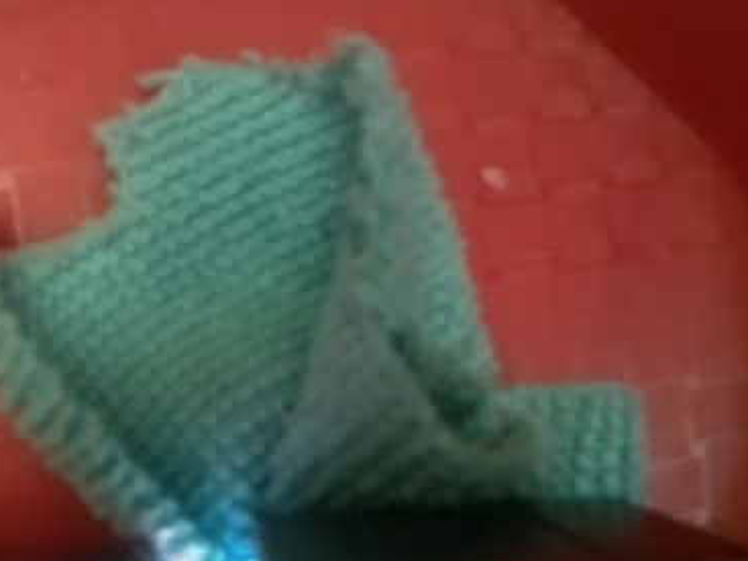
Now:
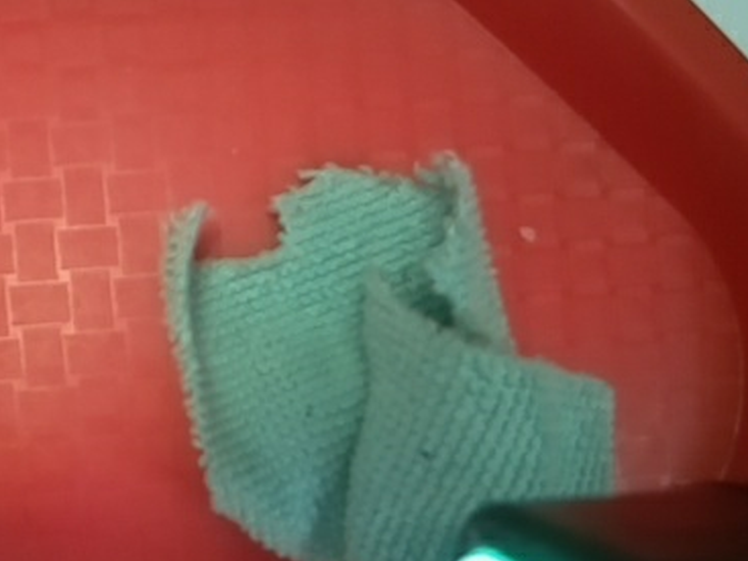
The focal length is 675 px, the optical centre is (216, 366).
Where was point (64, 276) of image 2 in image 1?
out of view
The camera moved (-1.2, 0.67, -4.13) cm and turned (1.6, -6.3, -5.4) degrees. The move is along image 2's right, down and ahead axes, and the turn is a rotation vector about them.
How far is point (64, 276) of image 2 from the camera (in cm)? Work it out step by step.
In image 1: out of view, so can't triangulate
Depth ≈ 10.8 cm
